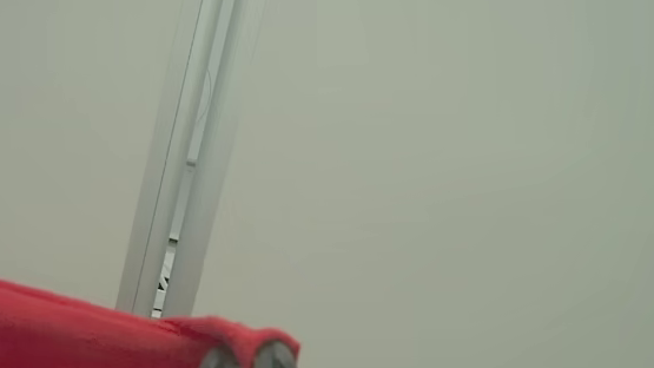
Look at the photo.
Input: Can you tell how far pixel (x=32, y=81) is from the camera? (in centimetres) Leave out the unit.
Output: 59.3
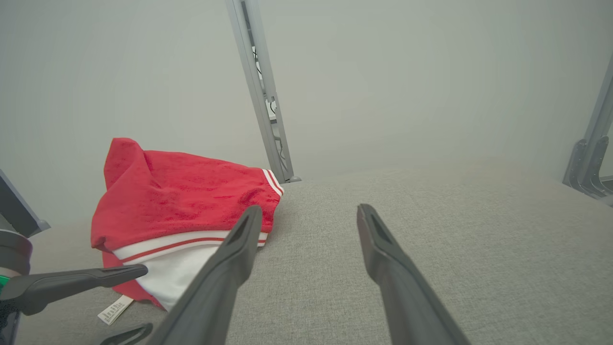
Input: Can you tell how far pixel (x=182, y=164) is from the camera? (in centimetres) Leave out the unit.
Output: 28.7
